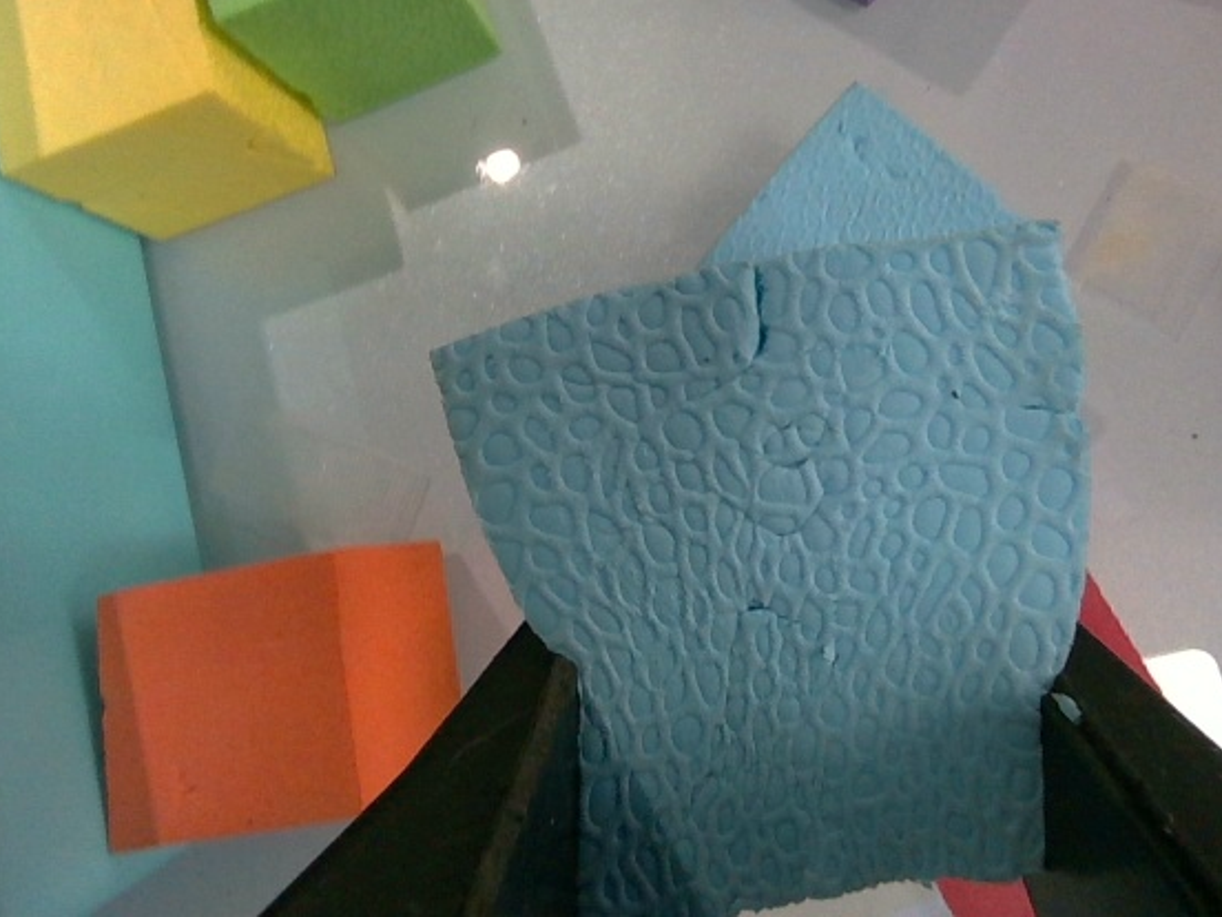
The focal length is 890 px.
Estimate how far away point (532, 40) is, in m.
0.282
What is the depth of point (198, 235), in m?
0.283
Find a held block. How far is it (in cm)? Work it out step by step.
Pixel: (791, 519)
Edges: (526, 617), (1088, 539)
Size in the image = sqrt((1088 - 526)^2 + (617 - 539)^2) = 567 px
True size: about 5.1 cm
Depth = focal length * true size / size in the image = 890 * 5.1 / 567 = 8.0 cm
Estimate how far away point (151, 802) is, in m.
0.191
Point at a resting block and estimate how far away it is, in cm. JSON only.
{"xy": [879, 162], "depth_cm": 19.6}
